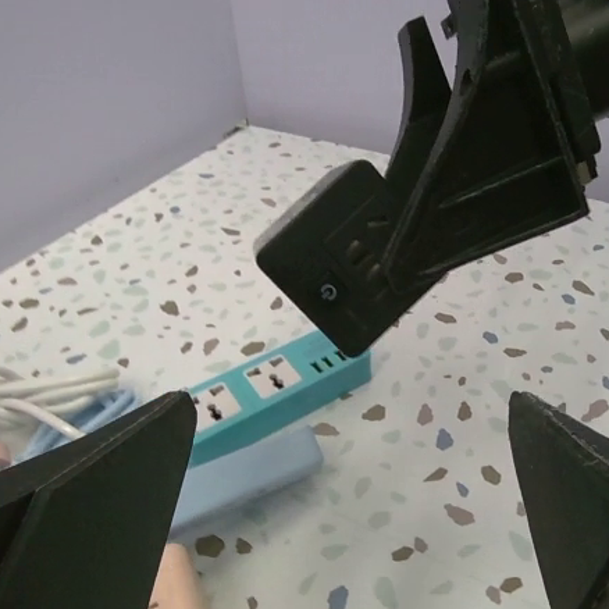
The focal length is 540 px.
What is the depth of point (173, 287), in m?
0.535
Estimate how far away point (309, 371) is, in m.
0.411
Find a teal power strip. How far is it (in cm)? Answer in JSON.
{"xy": [274, 390], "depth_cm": 39.7}
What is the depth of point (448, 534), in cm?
34.5
